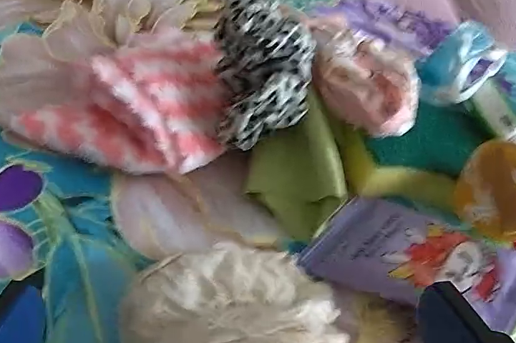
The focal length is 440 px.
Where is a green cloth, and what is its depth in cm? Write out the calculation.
Pixel: (296, 179)
Endpoints: (267, 208), (335, 138)
Apparent size = √((335 - 267)² + (208 - 138)²) = 98 px
Actual size ≈ 4.8 cm
Distance = focal length · actual size / apparent size = 440 · 4.8 / 98 = 21.6 cm
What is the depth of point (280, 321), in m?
0.133
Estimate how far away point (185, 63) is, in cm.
23.4
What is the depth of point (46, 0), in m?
0.308
